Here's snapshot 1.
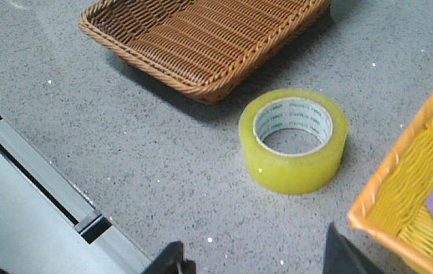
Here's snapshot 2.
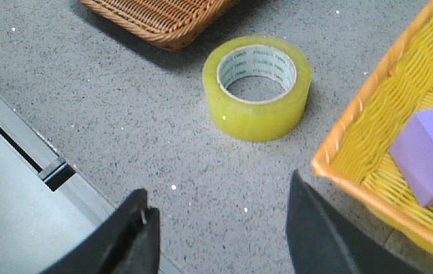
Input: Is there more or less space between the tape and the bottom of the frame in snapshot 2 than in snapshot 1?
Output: more
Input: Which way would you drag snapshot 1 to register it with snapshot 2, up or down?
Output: up
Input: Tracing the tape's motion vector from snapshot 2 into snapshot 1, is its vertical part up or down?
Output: down
